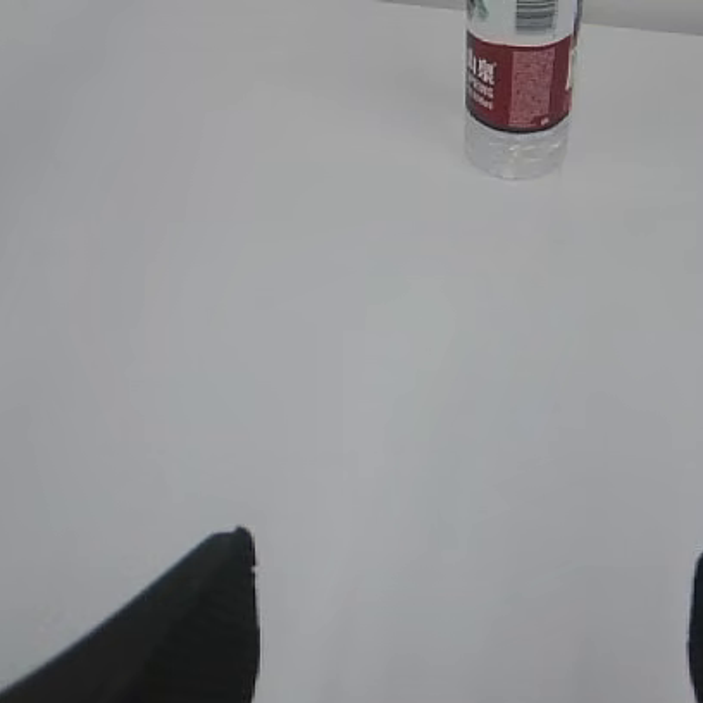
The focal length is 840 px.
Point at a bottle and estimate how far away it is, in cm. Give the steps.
Pixel: (522, 42)
Opposite edges: (468, 88), (571, 90)
Size in pixels = √((571 - 468)² + (90 - 88)²) = 103 px
Actual size ≈ 5.8 cm
Distance = focal length · actual size / size in pixels = 840 · 5.8 / 103 = 47.3 cm
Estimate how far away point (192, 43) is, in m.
0.587
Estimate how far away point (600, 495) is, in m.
0.381
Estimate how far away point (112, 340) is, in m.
0.429
